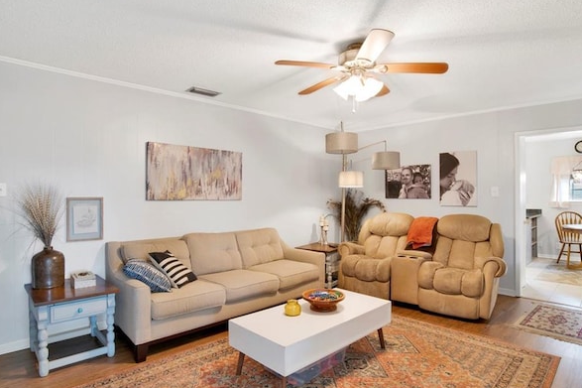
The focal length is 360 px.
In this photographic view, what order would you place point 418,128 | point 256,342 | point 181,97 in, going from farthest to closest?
1. point 418,128
2. point 181,97
3. point 256,342

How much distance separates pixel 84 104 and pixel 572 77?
4659 mm

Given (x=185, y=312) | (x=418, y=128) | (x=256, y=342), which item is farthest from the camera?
(x=418, y=128)

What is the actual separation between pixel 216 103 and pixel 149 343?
8.96ft

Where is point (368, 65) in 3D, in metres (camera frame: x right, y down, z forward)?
(0.55, -0.91, 2.55)

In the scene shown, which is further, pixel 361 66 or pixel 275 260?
pixel 275 260

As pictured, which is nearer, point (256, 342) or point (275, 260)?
point (256, 342)

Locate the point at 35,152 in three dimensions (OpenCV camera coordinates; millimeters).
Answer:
(-2200, -357, 3089)

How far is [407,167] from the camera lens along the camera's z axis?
5383 millimetres

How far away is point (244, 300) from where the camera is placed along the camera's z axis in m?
3.47

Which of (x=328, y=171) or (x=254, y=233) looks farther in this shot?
(x=328, y=171)

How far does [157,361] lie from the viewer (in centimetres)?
279

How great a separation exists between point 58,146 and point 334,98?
9.44 ft

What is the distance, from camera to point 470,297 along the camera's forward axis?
3.59 m

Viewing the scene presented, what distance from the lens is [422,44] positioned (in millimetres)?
2651

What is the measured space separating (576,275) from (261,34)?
6.09 metres

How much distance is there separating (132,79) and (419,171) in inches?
156

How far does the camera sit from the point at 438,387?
2.38 meters

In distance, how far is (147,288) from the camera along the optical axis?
2840 millimetres

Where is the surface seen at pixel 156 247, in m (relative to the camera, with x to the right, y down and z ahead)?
(-1.34, 0.53, 3.55)

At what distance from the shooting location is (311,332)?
2.34m

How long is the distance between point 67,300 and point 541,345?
3.85 m

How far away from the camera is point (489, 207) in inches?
183
